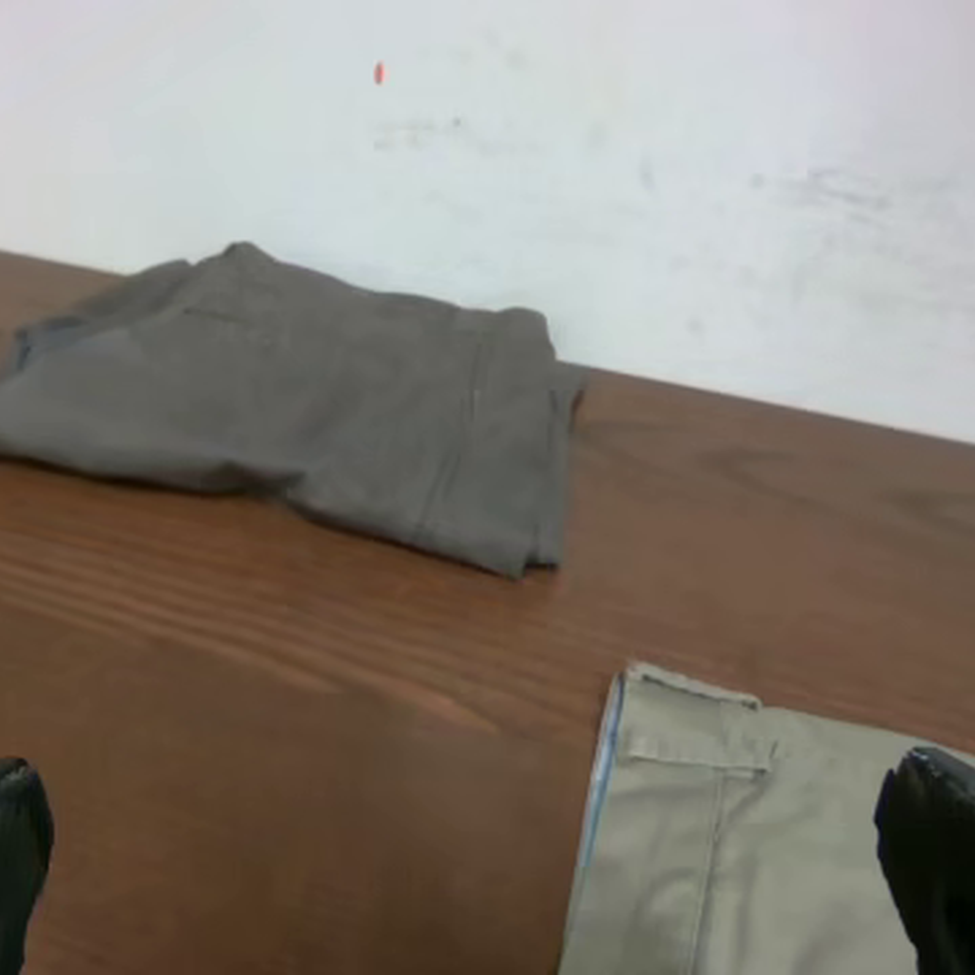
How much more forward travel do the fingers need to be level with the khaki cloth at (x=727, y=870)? 11.3 cm
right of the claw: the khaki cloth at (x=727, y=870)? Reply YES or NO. YES
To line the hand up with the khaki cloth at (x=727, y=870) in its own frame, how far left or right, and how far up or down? right: 7.8 cm, down: 14.4 cm
